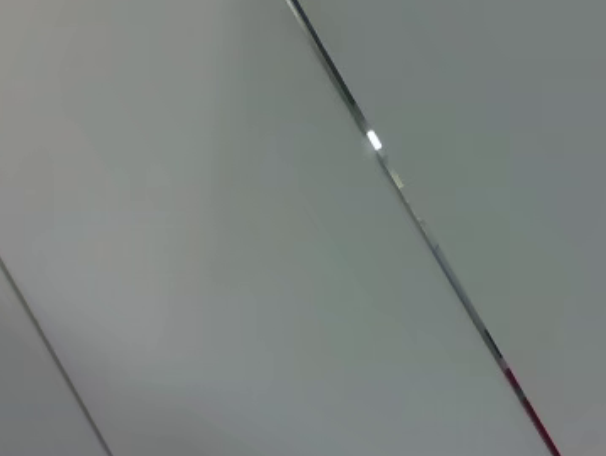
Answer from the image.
pixel (189, 321) camera distance: 38 inches
Euclidean distance pixel (189, 321) to pixel (517, 335): 12 inches
pixel (603, 407) observed depth: 36 inches
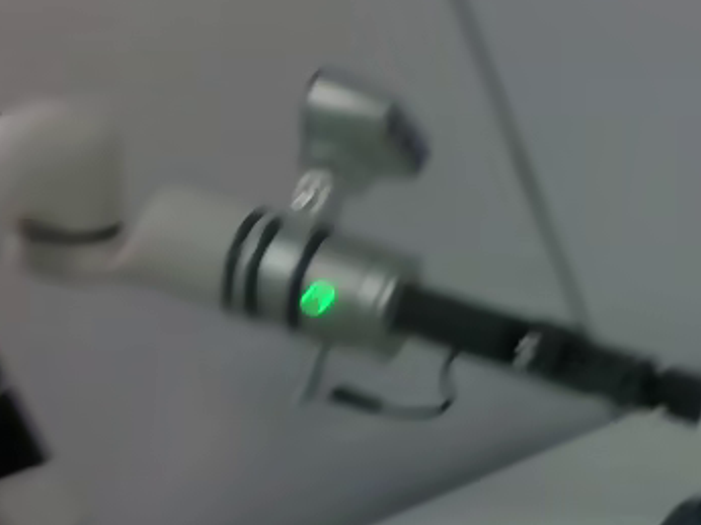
pixel (150, 187) camera distance: 32 inches
Euclidean distance pixel (511, 438) to pixel (612, 21): 12 inches
pixel (612, 21) observed depth: 33 inches
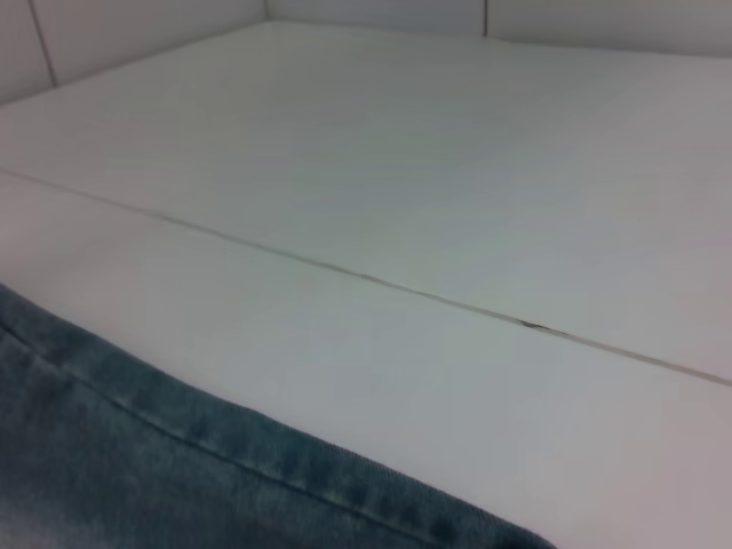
pixel (78, 104) camera distance: 32 inches
Euclidean distance pixel (162, 247) to pixel (150, 130): 11 inches
pixel (590, 69) observed depth: 32 inches
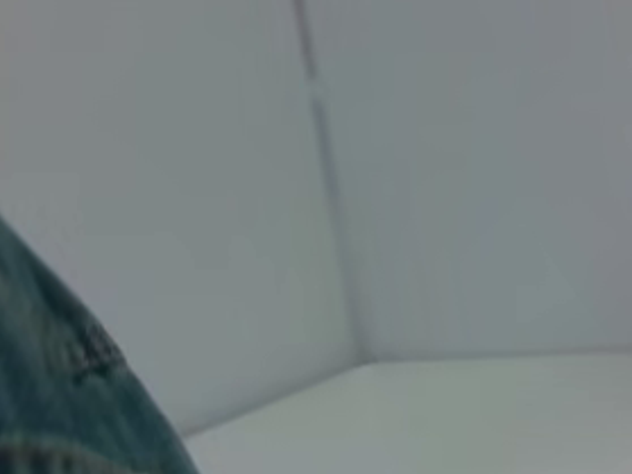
pixel (390, 402) camera distance: 41 inches
Euclidean distance pixel (413, 55) to pixel (390, 402): 11 inches
pixel (528, 66) observed depth: 41 inches
